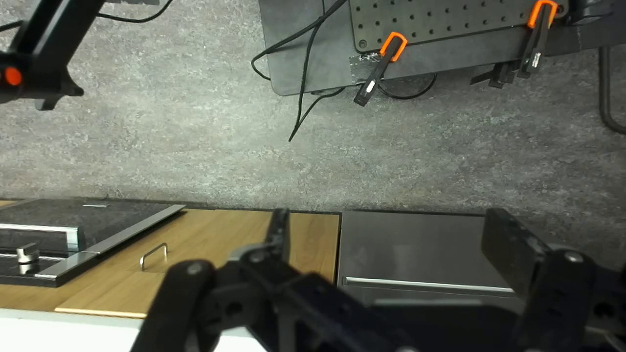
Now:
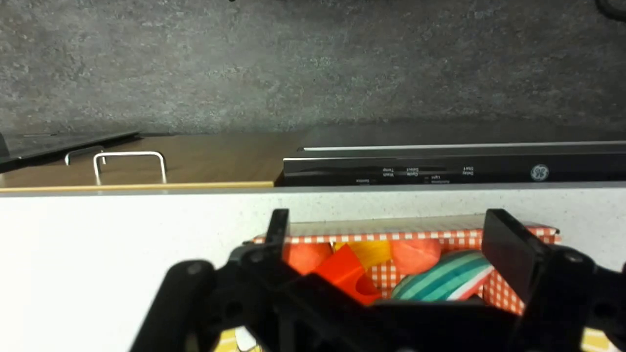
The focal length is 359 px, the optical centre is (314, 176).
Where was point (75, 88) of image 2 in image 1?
[127, 157]
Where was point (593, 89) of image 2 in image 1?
[599, 192]
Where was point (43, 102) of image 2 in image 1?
[97, 167]
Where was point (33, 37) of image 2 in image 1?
[96, 111]
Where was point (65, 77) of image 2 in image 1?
[119, 147]
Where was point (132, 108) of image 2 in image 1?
[176, 178]
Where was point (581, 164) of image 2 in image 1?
hidden
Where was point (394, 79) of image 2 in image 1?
[416, 170]
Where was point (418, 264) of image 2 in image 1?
out of view
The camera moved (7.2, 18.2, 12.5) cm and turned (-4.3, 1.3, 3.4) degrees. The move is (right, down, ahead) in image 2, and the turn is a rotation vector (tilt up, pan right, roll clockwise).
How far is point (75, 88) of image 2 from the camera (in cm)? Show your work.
Same point in image 1: (127, 157)
Lens distortion: small
With the camera's turn undone = (127, 157) rotated by (4.3, -1.3, -3.4) degrees = (114, 141)
Disparity in y = 141 - 88 = 53 px
Pixels from centre = 141 - 176 = -35 px
Depth = (focal length * move down - pixels from centre * move ahead) / disparity = (359 * 18.2 - (-35) * 12.5) / 53 = (6533.8 - (-437.5)) / 53 = 6971.3 / 53 = 131.5 cm
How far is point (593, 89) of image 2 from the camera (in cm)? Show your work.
Same point in image 1: (599, 192)
Lens distortion: small
With the camera's turn undone = (599, 192) rotated by (4.3, -1.3, -3.4) degrees = (586, 149)
Disparity in y = 149 - 89 = 60 px
Pixels from centre = 149 - 176 = -27 px
Depth = (focal length * move down - pixels from centre * move ahead) / disparity = (359 * 18.2 - (-27) * 12.5) / 60 = (6533.8 - (-337.5)) / 60 = 6871.3 / 60 = 114.5 cm
